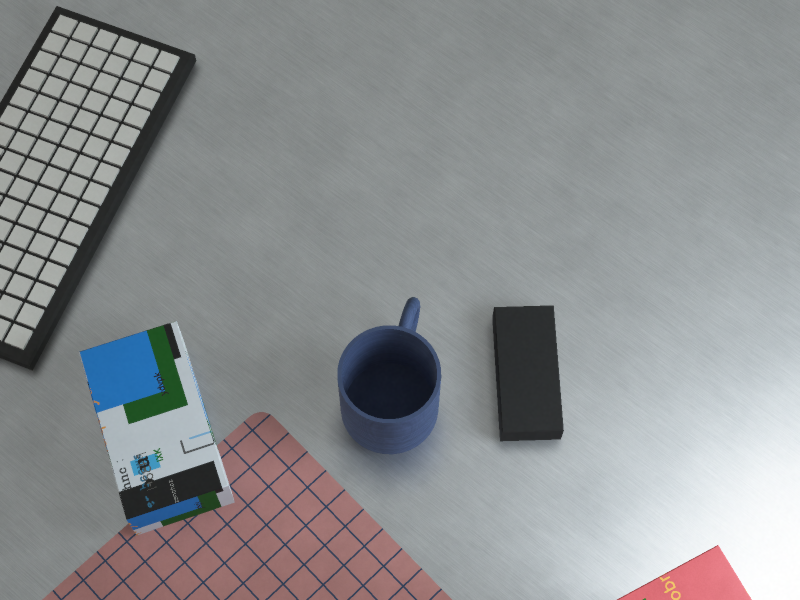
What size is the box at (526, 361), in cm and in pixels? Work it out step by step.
Real span ≈ 10.4 cm
Edges: (523, 306), (532, 439)
Span in pixels = √((532 − 523)² + (439 − 306)²) = 133 px
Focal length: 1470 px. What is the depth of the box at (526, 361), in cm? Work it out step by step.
Distance = focal length × real span ÷ span in pixels = 1470 × 10.4 ÷ 133 = 114.9 cm
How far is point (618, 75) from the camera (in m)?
1.245
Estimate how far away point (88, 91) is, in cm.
122.1
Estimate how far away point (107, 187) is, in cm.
118.6
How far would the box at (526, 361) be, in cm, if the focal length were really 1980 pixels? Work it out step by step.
Distance = focal length × real span ÷ span in pixels = 1980 × 10.4 ÷ 133 = 154.8 cm
